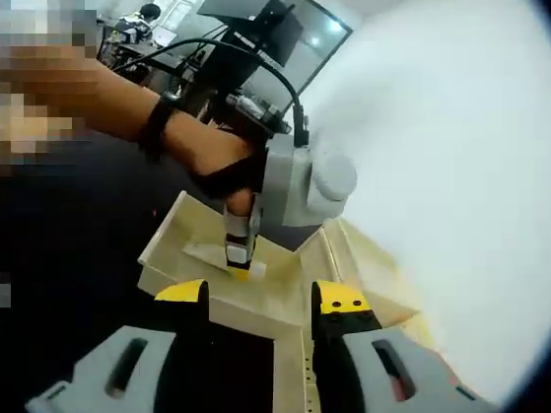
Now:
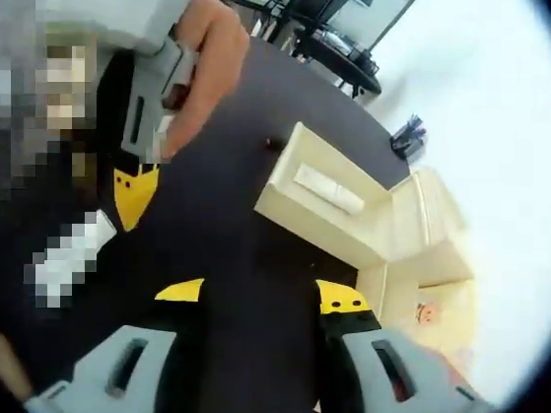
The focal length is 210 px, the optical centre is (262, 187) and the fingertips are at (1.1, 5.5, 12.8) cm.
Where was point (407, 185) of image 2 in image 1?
[314, 242]
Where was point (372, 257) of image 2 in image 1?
[282, 326]
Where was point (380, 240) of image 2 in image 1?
[292, 304]
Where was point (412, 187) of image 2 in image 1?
[319, 243]
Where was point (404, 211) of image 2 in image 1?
[314, 268]
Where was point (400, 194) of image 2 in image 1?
[308, 252]
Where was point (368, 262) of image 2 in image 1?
[280, 331]
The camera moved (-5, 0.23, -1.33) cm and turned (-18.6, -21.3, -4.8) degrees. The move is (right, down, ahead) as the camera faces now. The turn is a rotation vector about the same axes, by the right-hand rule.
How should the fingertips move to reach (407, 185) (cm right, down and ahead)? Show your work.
Same point in image 1: (314, 242)
Lens distortion: too large to triangulate
Depth by eye ≈ 26.8 cm
Right of the camera ≈ 22.5 cm
Down from the camera ≈ -0.2 cm
From the fingertips = (right, down, depth) - fingertips = (22.5, -0.2, 26.8) - (1.1, 5.5, 12.8) = (21.4, -5.7, 14.0) cm
Would closing now pinch that exact spot? no
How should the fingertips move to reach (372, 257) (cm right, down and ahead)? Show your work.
Same point in image 1: (282, 326)
Lens distortion: too large to triangulate
Depth by eye ≈ 23.3 cm
Right of the camera ≈ 14.1 cm
Down from the camera ≈ 9.2 cm
From the fingertips = (right, down, depth) - fingertips = (14.1, 9.2, 23.3) - (1.1, 5.5, 12.8) = (13.0, 3.7, 10.5) cm
Would closing now pinch that exact spot? no
